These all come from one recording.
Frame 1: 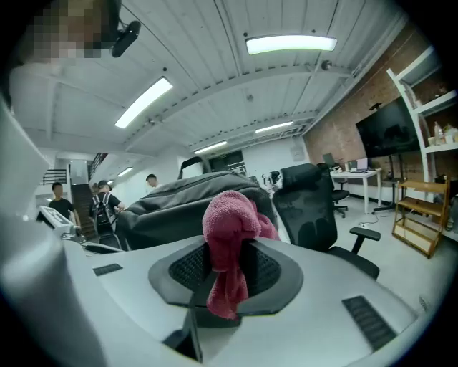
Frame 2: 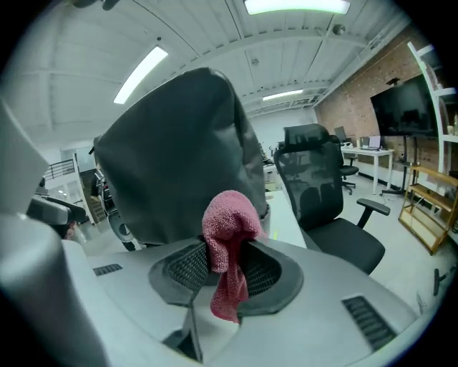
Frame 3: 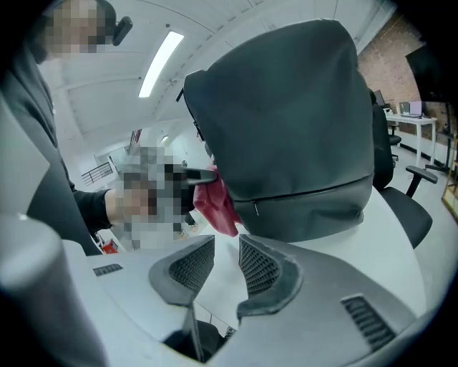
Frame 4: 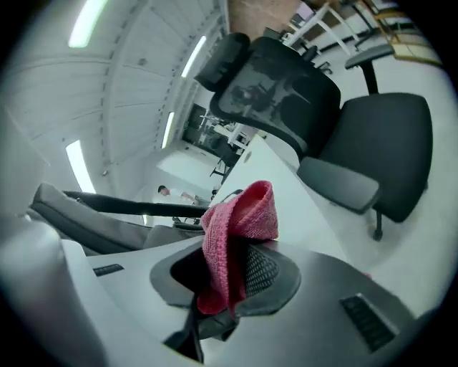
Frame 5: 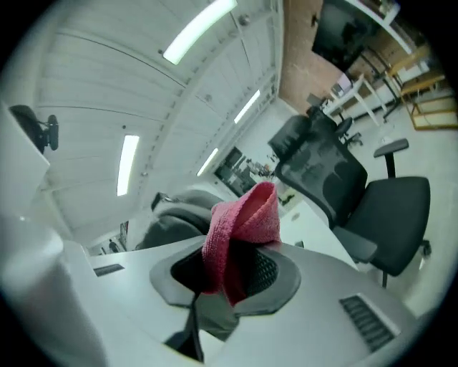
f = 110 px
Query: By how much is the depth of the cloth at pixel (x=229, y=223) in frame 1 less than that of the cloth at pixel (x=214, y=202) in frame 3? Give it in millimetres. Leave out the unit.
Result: 163
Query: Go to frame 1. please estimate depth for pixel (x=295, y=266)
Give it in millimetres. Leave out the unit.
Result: 53
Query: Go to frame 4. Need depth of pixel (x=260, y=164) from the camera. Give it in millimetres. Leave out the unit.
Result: 317
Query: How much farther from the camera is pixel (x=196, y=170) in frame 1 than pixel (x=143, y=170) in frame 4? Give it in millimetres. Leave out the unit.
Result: 1237
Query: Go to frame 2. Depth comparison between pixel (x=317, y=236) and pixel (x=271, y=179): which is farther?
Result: pixel (x=271, y=179)
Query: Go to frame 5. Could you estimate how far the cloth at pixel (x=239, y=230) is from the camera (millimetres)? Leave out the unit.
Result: 73
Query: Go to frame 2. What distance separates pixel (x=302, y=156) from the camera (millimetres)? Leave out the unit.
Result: 622
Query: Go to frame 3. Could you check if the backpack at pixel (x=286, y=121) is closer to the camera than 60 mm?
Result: no
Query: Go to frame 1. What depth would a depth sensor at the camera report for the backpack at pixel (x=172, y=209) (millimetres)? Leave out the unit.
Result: 137
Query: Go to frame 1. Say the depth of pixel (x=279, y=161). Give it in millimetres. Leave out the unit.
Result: 4332
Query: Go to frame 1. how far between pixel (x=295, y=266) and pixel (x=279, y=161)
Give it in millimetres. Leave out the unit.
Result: 4921
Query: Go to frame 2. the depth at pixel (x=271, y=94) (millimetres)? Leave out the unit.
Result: 2673
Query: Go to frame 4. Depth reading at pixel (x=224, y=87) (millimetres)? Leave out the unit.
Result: 405
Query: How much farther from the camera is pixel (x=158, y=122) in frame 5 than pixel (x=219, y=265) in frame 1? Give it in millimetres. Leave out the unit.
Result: 1577
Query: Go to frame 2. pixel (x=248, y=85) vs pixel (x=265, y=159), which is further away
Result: pixel (x=248, y=85)
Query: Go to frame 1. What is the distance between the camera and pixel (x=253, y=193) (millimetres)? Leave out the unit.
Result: 135
